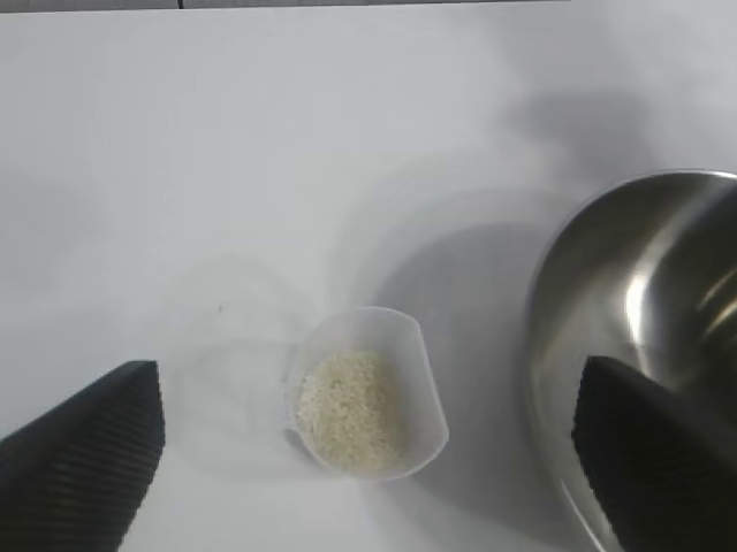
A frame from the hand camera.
Point x=437, y=395 sits 326 mm from the camera.
When point x=147, y=521 and point x=638, y=392 are compared by camera distance, the farther is point x=147, y=521.
Point x=68, y=265 and point x=147, y=521 are 137 mm apart.
The camera's distance to point x=609, y=459 comes out to 109 mm.
The additional distance from the camera to point x=341, y=115, beyond point x=68, y=265, is 80 mm.
The camera is separated from point x=241, y=133 by 372 mm.
